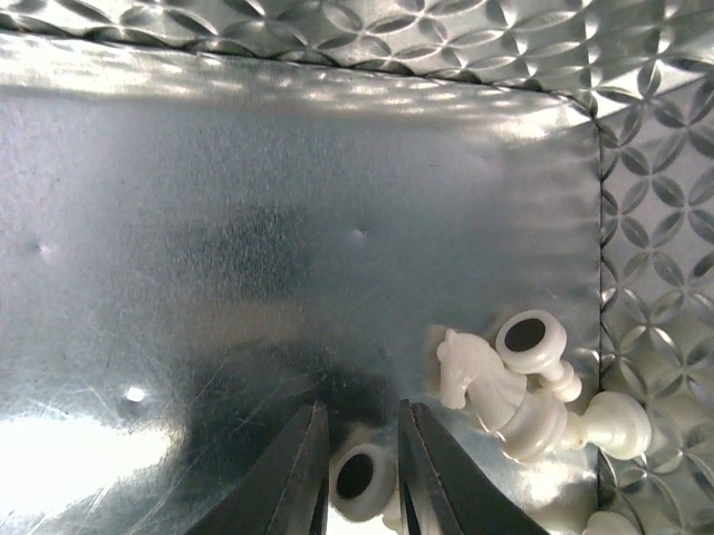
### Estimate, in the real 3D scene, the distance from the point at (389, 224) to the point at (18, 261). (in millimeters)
Straight line: 76 millimeters.

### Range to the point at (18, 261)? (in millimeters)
It's about 83 millimeters away.

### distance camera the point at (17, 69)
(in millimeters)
It's 82 millimeters away.

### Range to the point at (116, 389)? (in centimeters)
8.8 centimeters from the camera.

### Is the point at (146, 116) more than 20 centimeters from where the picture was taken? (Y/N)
N

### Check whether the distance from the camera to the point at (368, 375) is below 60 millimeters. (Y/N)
N

